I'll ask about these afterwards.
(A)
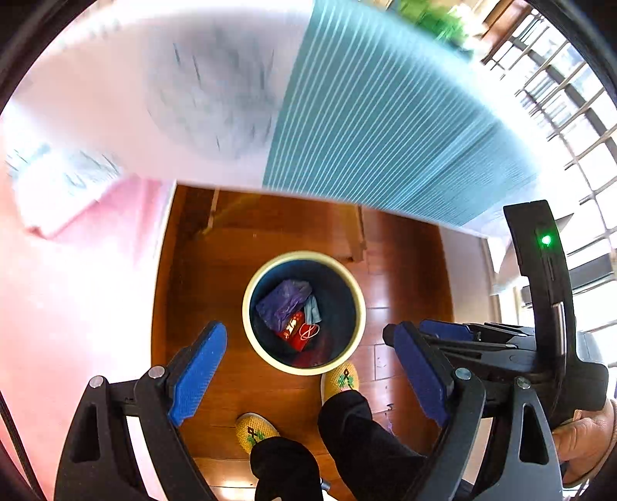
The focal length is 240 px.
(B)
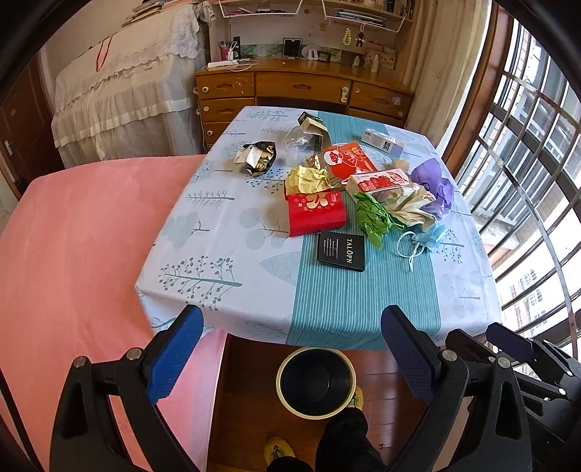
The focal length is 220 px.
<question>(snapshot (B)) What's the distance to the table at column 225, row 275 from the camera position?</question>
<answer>roughly 0.303 m</answer>
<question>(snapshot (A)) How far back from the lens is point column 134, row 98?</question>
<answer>roughly 0.084 m</answer>
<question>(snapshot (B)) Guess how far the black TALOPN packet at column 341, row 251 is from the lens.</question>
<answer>roughly 0.328 m</answer>
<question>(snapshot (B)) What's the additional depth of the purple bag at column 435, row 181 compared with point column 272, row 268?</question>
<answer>roughly 0.082 m</answer>
